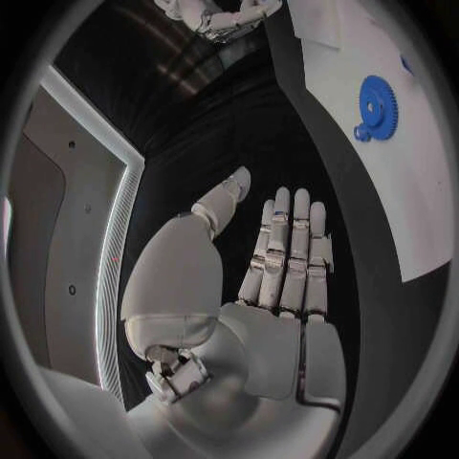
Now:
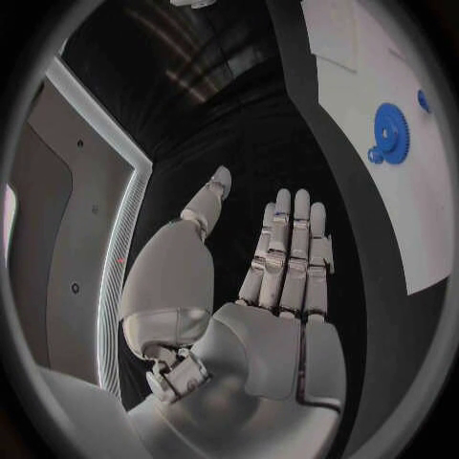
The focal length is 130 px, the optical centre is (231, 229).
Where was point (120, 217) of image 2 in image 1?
[114, 215]
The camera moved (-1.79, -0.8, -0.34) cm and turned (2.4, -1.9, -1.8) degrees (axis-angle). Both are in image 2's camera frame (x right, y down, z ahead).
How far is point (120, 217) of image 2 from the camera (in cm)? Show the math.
Match in image 1: (114, 215)
Lens distortion: too large to triangulate
Estimated depth ≈ 135.4 cm
